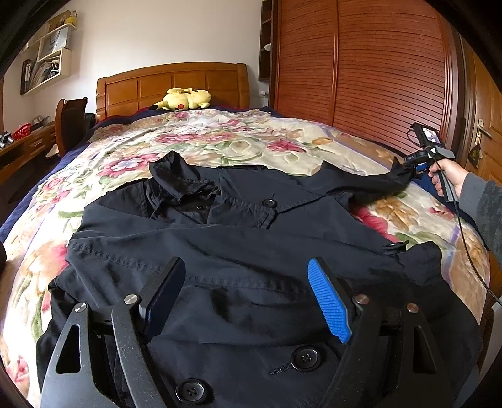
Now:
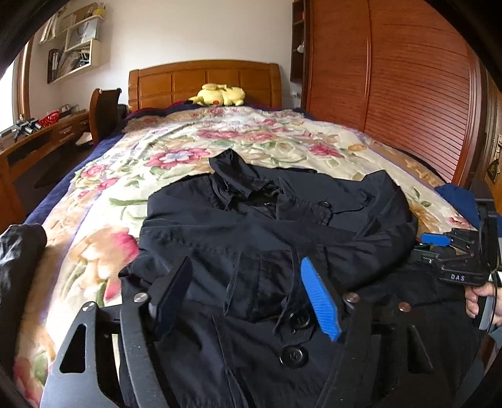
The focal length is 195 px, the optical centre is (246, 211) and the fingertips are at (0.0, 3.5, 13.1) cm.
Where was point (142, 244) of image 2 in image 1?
[67, 257]
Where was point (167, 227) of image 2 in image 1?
[88, 239]
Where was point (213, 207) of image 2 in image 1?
[141, 216]
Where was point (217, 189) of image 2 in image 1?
[149, 195]
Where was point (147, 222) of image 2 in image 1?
[76, 234]
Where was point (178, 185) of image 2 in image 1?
[113, 193]
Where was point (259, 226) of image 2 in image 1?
[172, 235]
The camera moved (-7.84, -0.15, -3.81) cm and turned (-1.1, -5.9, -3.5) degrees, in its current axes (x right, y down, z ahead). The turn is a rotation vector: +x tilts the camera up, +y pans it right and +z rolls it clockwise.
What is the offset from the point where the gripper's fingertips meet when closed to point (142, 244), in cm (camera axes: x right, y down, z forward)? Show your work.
Same point in image 1: (67, 257)
Lens distortion: too large to triangulate
Depth by eye ≈ 22.5 cm
Right of the camera ≈ -13.5 cm
Down from the camera ≈ 4.3 cm
Offset = (right, down, depth) − fingertips = (-13.5, 4.3, 22.5) − (0.0, 3.5, 13.1) = (-13.5, 0.8, 9.4) cm
Between the fingers? no
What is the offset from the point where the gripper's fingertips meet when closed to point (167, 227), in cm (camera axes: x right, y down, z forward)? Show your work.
Same point in image 1: (88, 239)
Lens distortion: too large to triangulate
Depth by eye ≈ 24.7 cm
Right of the camera ≈ -10.6 cm
Down from the camera ≈ 2.2 cm
Offset = (right, down, depth) − fingertips = (-10.6, 2.2, 24.7) − (0.0, 3.5, 13.1) = (-10.6, -1.3, 11.6) cm
Between the fingers? no
